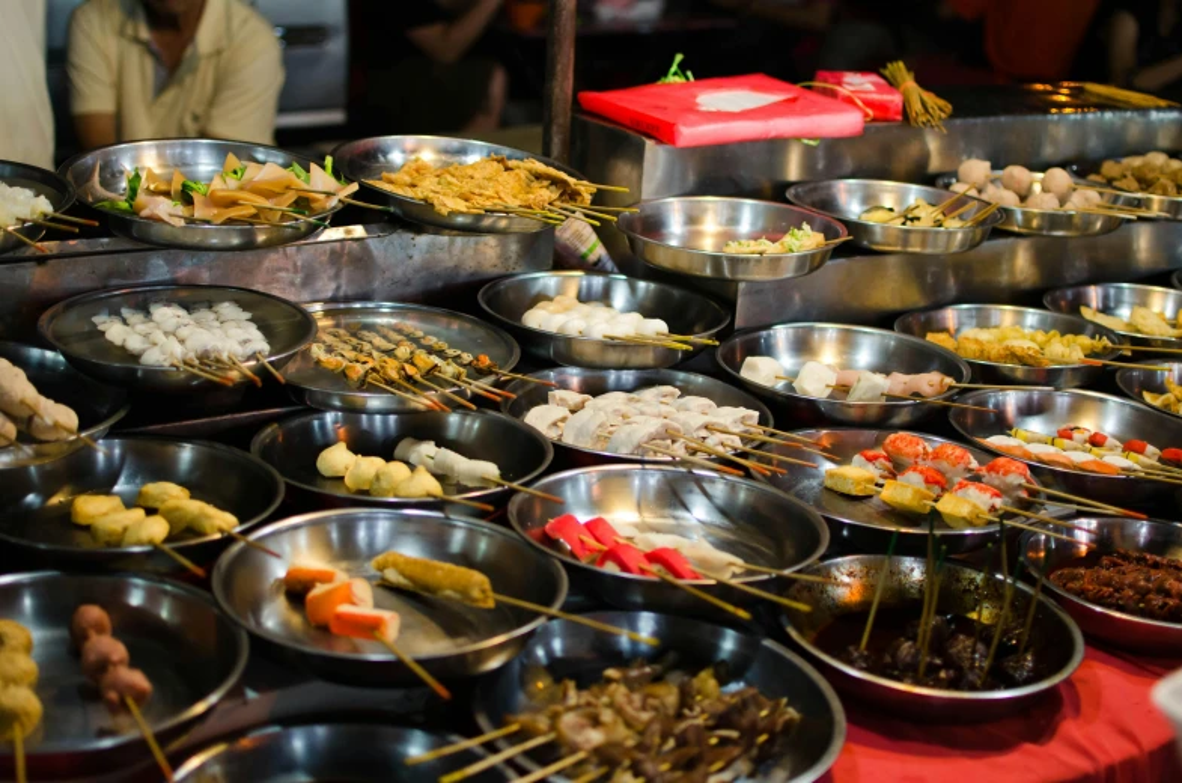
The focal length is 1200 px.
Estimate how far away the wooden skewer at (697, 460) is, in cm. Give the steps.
Opposite edges: (645, 444), (740, 476)
Real span ≈ 28.5 cm
Apparent span = √((740 - 645)² + (476 - 444)²) = 100 px
Distance from the camera = focal length · real span / apparent span = 1200 · 28.5 / 100 = 342.0 cm
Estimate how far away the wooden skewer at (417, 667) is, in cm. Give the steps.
Opposite edges: (376, 632), (450, 699)
Real span ≈ 19.6 cm
Apparent span = √((450 - 376)² + (699 - 632)²) = 100 px
Distance from the camera = focal length · real span / apparent span = 1200 · 19.6 / 100 = 235.2 cm
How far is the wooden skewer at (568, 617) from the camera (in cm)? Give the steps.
Opposite edges: (493, 595), (658, 643)
Real span ≈ 36.6 cm
Apparent span = √((658 - 493)² + (643 - 595)²) = 172 px
Distance from the camera = focal length · real span / apparent span = 1200 · 36.6 / 172 = 255.3 cm
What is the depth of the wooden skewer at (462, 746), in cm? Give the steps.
Opposite edges: (406, 764), (520, 727)
Real span ≈ 22.4 cm
Apparent span = √((520 - 406)² + (764 - 727)²) = 120 px
Distance from the camera = focal length · real span / apparent span = 1200 · 22.4 / 120 = 224.0 cm
